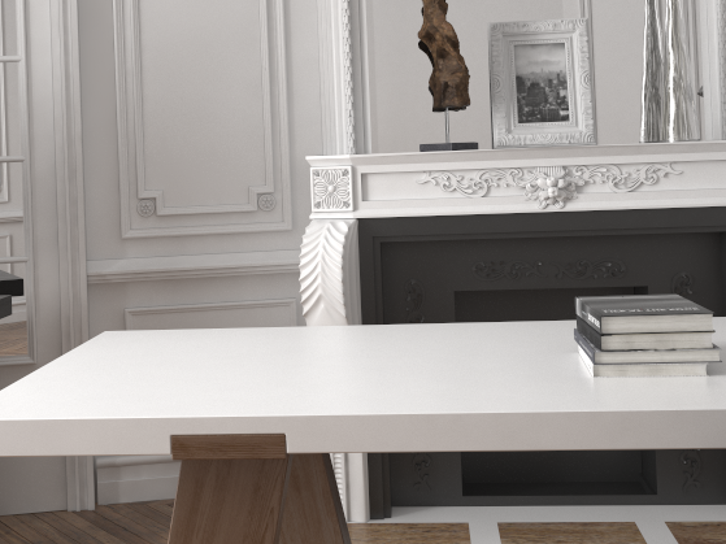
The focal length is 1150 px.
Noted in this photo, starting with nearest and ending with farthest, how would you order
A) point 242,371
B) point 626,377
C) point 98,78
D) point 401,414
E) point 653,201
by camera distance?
point 401,414 → point 626,377 → point 242,371 → point 653,201 → point 98,78

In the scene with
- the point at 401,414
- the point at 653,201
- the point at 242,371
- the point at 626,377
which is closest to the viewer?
the point at 401,414

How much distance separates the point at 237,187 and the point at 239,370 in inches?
73.4

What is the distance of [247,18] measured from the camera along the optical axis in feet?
12.8

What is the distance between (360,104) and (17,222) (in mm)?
1223

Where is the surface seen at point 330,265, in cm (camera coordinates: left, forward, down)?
(10, 352, -2)

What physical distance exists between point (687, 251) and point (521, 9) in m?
0.97

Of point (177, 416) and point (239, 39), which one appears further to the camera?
point (239, 39)

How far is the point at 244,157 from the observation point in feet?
13.0

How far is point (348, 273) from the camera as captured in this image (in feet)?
11.6

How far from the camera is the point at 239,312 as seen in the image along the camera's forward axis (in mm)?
3998

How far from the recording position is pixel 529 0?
3.88m

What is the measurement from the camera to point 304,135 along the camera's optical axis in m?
4.00

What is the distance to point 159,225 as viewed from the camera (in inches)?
154

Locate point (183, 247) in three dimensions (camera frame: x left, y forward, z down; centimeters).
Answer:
(62, 394, -8)

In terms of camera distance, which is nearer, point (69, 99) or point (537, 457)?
point (69, 99)

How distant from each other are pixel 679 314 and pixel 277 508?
2.45ft

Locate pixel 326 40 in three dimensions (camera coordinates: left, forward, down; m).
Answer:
(0.13, 3.95, -0.81)

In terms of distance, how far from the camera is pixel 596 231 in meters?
3.59

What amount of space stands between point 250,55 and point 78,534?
1.66 m

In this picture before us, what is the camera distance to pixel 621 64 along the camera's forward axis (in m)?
3.89

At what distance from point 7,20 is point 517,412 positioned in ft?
8.50

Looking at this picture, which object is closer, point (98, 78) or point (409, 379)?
point (409, 379)
